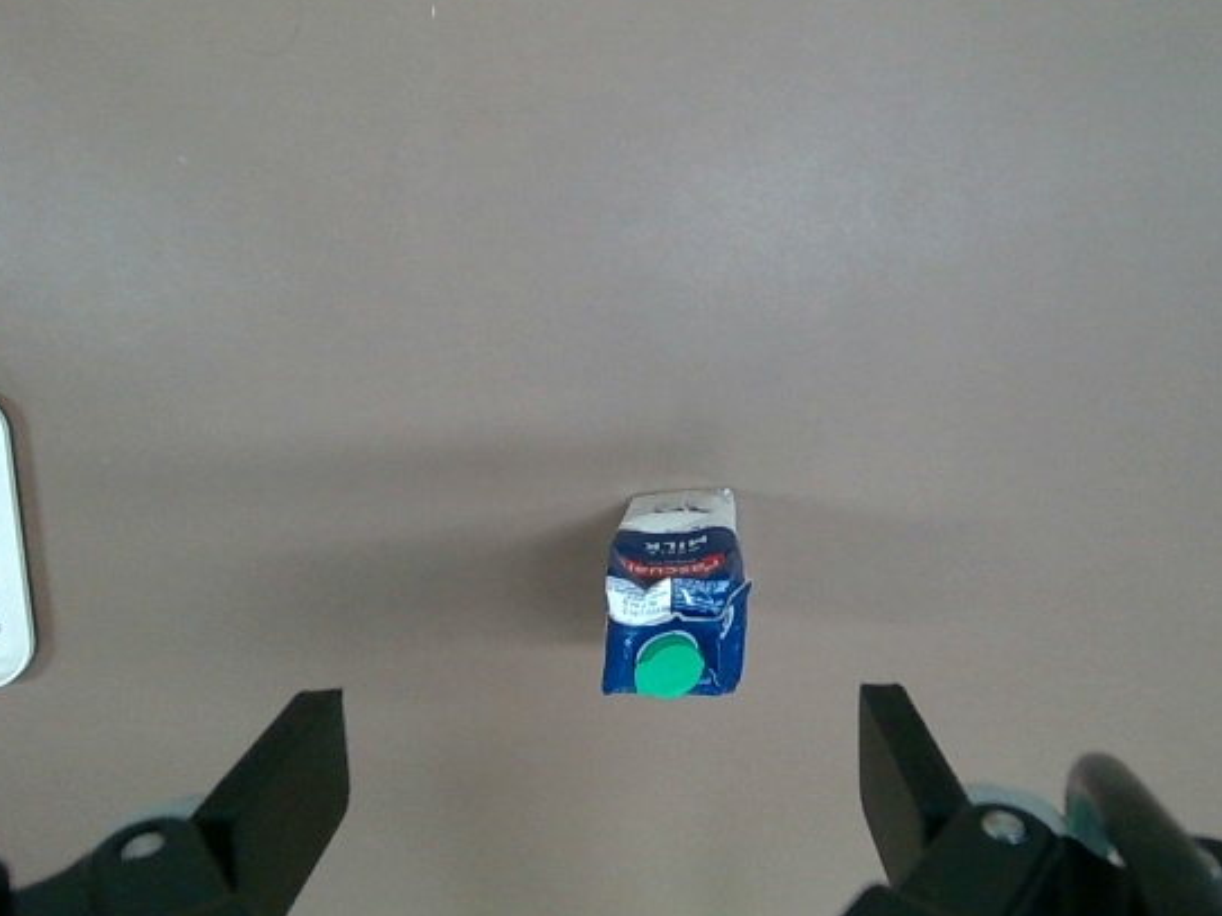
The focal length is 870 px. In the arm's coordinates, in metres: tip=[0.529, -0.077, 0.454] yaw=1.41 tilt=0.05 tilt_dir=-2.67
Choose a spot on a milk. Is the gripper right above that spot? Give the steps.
Milk: pixel (671, 624)
Going straight down, the gripper lands at: (659, 420)
Gap right in the image ≈ 0.009 m
Gap up in the image ≈ -0.078 m
Image right, in the arm's axes = (cos(yaw), sin(yaw)) = (cos(1.41), sin(1.41)) = (0.160, 0.987)
Image up, in the arm's axes = (-sin(yaw), cos(yaw)) = (-0.987, 0.160)
Move = gap right × image right + gap up × image up = 0.009 × (0.160, 0.987) + (-0.078) × (-0.987, 0.160) = (0.078, -0.004) m
New position = tip + move = (0.529, -0.077) + (0.078, -0.004) = (0.607, -0.081) m
Distance to move = √(0.078² + (-0.004)²) = 0.078 m
Lined up (within 0.02 m)? 0.078 ≥ 0.02, so no
